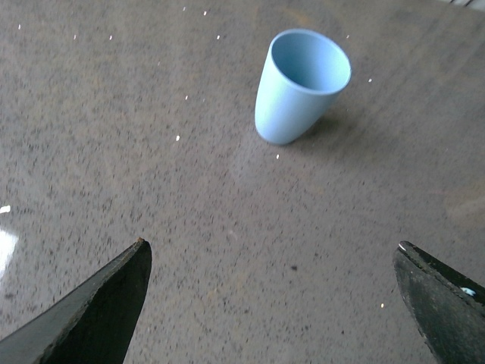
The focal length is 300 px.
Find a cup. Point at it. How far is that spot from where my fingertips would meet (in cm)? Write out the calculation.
Where the fingertips would meet: at (268, 249), depth ≈ 10.2 cm
Cup: at (307, 71), depth ≈ 31.4 cm
Ahead = object depth − fingertip depth = 31.4 − 10.2 = 21.2 cm
Right of the fingertips ≈ 5.9 cm
Down from the fingertips ≈ -14.0 cm
Distance = √(ahead² + right² + down²) = √(21.2² + 5.9² + (-14.0)²) = 26.1 cm
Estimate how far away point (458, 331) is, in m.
0.074
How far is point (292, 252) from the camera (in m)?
0.296
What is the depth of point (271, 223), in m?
0.305
